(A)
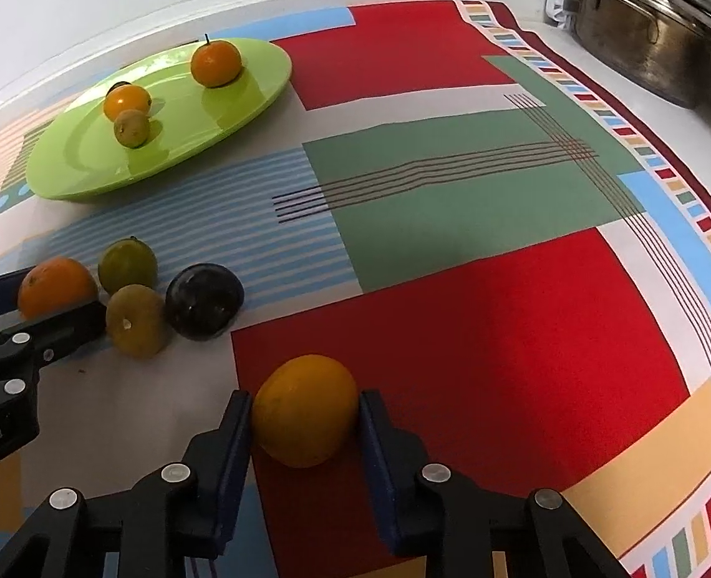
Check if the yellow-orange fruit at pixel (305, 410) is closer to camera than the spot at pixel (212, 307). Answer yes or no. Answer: yes
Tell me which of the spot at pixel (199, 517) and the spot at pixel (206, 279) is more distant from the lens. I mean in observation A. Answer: spot at pixel (206, 279)
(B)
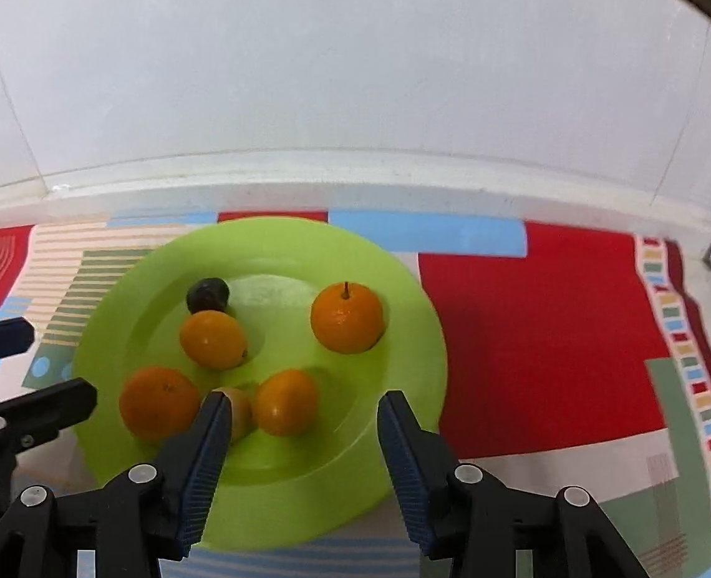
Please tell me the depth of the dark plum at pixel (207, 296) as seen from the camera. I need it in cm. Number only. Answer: 21.4
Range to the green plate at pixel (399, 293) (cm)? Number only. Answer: 23.0
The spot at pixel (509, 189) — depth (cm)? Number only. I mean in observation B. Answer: 27.3
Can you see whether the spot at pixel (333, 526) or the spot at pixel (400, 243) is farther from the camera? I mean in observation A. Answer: spot at pixel (400, 243)
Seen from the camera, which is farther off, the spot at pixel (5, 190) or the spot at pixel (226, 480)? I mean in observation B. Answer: spot at pixel (5, 190)
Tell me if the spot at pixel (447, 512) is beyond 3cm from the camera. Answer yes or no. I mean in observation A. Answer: yes
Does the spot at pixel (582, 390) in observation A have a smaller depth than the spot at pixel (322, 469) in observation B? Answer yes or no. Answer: yes
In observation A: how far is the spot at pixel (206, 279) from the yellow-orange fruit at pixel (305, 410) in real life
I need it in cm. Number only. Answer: 6.2
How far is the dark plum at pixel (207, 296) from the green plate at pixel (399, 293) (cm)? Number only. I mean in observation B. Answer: 11.4
